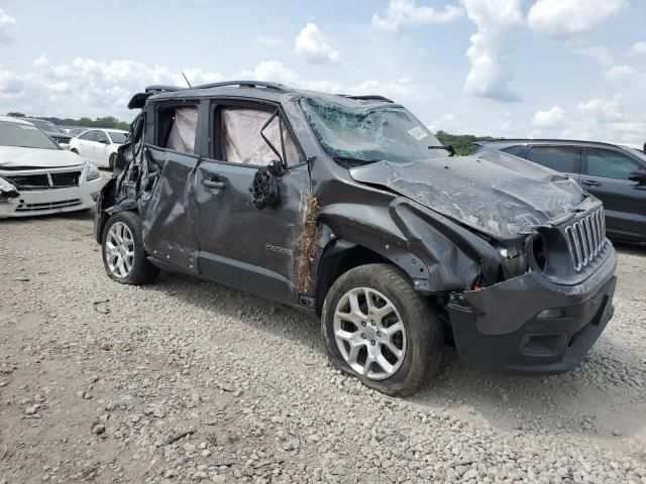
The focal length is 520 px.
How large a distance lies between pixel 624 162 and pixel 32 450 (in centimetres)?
823

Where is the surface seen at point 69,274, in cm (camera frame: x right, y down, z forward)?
(-263, 34, 540)

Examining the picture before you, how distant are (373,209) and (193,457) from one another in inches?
67.2

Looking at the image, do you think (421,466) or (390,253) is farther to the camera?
(390,253)

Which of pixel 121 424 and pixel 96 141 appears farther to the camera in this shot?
pixel 96 141

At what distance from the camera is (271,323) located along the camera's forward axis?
4352 millimetres

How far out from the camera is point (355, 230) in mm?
3277

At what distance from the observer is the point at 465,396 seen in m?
3.28

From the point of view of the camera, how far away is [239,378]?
3.43 metres

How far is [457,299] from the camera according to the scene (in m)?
2.90

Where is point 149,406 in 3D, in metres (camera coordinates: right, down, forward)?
(-1.00, 0.96, 3.02)

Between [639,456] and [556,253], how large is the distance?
3.73 feet

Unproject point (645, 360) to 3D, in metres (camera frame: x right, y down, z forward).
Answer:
(2.40, 0.88, 3.89)

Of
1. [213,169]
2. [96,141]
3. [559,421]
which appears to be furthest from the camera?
[96,141]

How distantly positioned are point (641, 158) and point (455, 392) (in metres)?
6.25

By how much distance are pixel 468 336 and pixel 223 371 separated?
1.63m

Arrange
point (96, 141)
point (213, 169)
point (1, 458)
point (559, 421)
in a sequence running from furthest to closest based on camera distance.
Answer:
point (96, 141) → point (213, 169) → point (559, 421) → point (1, 458)

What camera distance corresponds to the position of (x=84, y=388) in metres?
3.19

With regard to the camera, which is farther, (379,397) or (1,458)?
(379,397)

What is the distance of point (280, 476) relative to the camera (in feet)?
8.21

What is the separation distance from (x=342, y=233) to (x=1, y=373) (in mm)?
2334

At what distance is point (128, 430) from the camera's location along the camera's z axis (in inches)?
110

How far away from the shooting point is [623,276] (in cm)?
619
